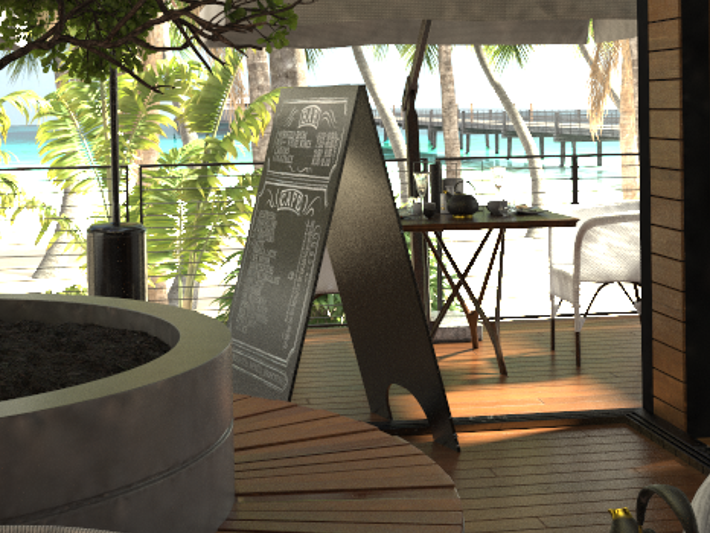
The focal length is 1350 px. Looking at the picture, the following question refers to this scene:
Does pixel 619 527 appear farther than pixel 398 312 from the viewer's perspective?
No

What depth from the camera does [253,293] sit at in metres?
5.37

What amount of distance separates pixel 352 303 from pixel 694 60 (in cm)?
170

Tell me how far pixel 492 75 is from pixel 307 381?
32.3 meters

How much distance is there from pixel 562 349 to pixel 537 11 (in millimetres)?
2207

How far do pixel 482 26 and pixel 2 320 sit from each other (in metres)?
5.18

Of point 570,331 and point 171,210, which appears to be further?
point 171,210

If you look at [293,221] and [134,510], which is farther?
[293,221]

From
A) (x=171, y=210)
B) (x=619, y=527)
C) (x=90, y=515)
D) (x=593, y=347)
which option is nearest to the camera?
(x=619, y=527)

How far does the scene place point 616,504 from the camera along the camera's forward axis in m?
4.50

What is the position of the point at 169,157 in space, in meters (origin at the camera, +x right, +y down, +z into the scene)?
(-1.98, -1.16, 14.38)

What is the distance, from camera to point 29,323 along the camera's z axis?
10.7 feet

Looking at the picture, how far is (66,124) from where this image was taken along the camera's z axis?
14161mm

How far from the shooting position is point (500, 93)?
37.4 metres

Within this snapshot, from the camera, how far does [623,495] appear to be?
460 centimetres

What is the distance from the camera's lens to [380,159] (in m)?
4.94

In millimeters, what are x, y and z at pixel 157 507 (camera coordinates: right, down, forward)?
(-340, 412, 2380)

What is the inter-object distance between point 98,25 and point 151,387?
1263 millimetres

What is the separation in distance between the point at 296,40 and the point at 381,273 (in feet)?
9.75

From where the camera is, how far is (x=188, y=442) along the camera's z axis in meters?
2.46

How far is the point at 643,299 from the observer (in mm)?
5662

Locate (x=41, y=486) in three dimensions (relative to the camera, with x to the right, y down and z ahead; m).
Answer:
(-0.49, 0.34, 2.17)

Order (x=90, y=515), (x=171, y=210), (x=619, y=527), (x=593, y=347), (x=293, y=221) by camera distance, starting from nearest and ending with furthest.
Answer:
(x=619, y=527)
(x=90, y=515)
(x=293, y=221)
(x=593, y=347)
(x=171, y=210)
